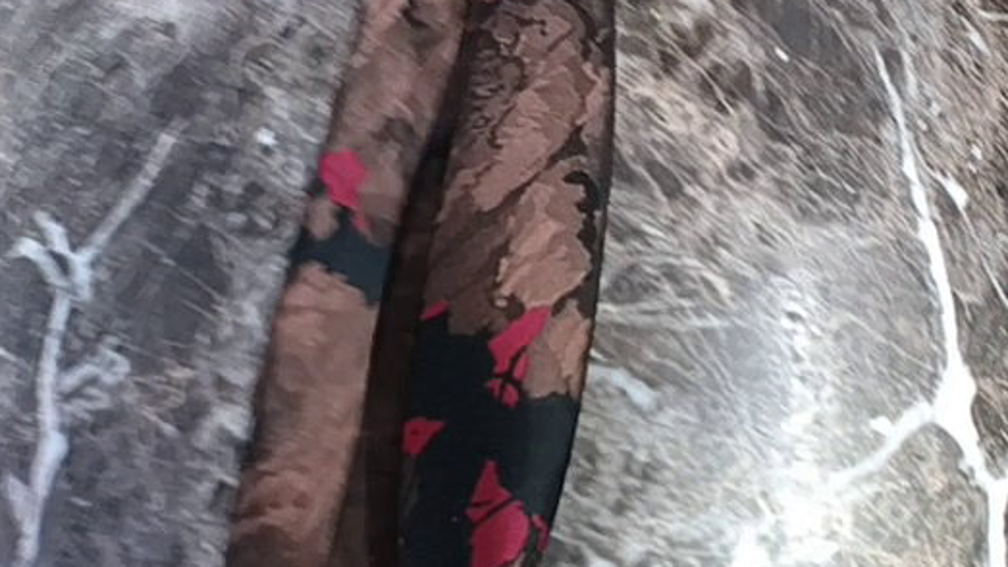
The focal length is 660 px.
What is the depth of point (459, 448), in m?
0.122
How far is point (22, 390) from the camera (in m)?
0.139
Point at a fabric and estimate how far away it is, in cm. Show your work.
Location: (421, 390)
Edges: (277, 306), (591, 325)
Size in pixels = sqrt((591 - 277)**2 + (325 - 306)**2) = 315 px
Physical size ~ 6.7 cm
Depth = focal length * physical size / size in pixels = 660 * 6.7 / 315 = 14.0 cm
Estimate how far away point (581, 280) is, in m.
0.133
